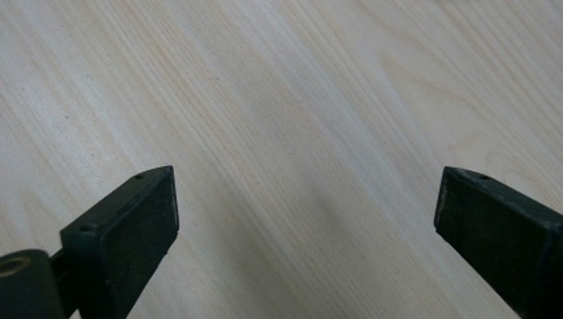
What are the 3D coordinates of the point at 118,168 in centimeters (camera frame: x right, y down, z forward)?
(-7.3, 0.4, 13.0)

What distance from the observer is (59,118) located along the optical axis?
130 millimetres

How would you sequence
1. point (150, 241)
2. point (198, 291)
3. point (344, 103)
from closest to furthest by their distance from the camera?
point (150, 241) → point (198, 291) → point (344, 103)

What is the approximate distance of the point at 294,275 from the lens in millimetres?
131

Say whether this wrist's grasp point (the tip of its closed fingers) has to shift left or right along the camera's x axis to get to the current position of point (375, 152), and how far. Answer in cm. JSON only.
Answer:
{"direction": "right", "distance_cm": 3.8}

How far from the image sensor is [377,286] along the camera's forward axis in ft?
0.44

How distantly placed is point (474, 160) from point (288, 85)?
0.344ft

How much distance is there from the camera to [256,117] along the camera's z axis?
0.14 metres

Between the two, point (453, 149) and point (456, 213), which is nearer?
point (456, 213)

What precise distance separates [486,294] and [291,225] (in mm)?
102

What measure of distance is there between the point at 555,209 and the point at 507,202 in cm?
12.6

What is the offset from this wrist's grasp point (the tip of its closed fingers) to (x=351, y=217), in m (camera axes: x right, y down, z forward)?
(0.025, 0.021, 0.026)

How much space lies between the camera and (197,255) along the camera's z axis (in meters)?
0.13

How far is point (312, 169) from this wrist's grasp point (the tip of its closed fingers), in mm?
28

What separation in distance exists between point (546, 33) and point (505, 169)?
0.09 meters

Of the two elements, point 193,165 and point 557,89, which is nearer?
point 193,165

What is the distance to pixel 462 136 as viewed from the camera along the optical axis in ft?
0.50

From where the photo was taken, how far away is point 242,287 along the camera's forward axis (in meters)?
0.13

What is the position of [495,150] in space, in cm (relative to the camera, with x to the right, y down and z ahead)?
(11.5, -0.4, 15.3)

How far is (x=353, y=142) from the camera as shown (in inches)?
5.68

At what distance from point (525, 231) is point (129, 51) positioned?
0.531 feet

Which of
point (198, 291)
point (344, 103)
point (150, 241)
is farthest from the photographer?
point (344, 103)

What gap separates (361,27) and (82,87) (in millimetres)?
142

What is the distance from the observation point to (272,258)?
131mm

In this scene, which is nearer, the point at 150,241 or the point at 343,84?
the point at 150,241

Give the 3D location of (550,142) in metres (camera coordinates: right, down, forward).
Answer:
(0.148, -0.009, 0.157)

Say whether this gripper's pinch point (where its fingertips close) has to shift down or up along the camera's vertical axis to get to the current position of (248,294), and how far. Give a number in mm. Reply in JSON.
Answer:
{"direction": "down", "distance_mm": 53}
